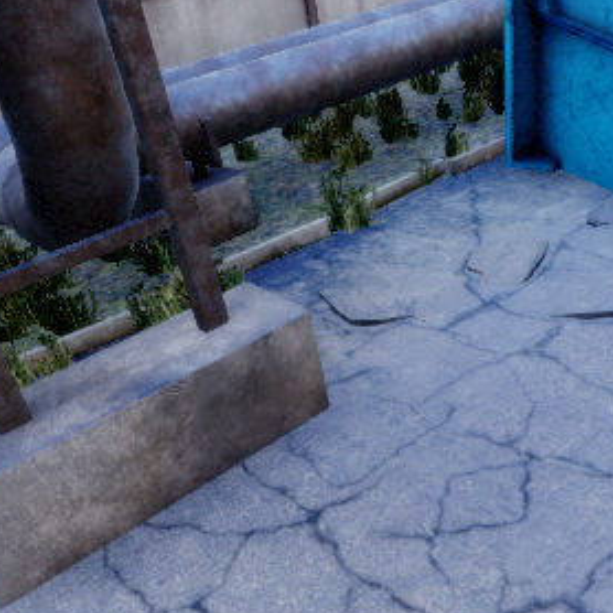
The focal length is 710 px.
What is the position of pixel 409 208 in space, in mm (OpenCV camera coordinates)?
(883, -817, 6038)

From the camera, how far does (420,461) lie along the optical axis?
3185mm

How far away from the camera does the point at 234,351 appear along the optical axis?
3.22 metres

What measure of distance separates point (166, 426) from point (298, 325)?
0.79 metres

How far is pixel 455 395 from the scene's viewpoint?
3.58 metres

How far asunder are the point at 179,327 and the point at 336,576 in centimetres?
145

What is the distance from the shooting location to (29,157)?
3.42m

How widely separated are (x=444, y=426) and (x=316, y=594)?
110 cm

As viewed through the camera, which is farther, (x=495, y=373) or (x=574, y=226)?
(x=574, y=226)

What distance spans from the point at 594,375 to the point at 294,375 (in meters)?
1.51

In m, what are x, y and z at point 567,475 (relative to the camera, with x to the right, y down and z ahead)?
(1.11, 0.72, 2.93)

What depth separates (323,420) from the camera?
3610mm

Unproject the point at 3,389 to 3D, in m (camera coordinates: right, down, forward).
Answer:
(-1.23, 0.34, 2.89)

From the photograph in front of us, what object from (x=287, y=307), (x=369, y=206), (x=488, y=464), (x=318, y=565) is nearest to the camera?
(x=318, y=565)

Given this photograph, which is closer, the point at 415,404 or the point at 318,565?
the point at 318,565

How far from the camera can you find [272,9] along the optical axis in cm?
915

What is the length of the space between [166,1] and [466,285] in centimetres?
565

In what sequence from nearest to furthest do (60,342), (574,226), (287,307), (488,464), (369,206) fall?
(488,464)
(287,307)
(60,342)
(574,226)
(369,206)

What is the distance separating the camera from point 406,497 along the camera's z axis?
3.00 meters

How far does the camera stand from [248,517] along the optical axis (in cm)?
308

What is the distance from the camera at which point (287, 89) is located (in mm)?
6112

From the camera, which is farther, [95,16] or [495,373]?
[495,373]

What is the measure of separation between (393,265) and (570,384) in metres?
1.88
